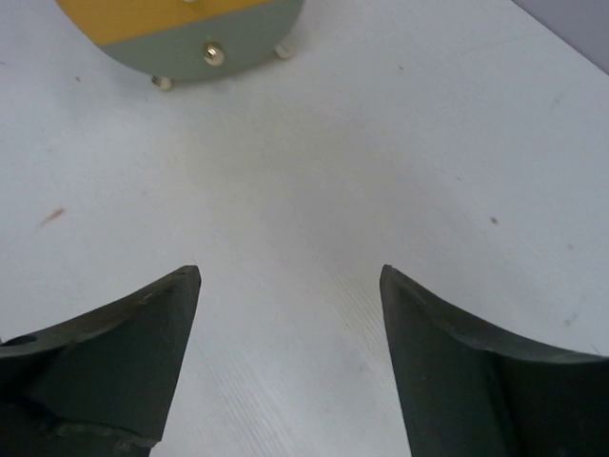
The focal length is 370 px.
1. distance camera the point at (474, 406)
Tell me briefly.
68mm.
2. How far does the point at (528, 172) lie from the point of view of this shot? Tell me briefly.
Roughly 384mm from the viewpoint.
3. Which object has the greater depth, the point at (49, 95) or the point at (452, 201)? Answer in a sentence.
My answer is the point at (49, 95).
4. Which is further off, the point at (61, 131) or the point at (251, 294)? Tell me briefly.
the point at (61, 131)
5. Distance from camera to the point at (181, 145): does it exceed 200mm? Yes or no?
yes
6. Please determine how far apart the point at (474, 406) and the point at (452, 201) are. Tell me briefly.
343mm
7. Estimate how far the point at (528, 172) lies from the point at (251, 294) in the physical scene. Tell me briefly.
Just about 312mm.
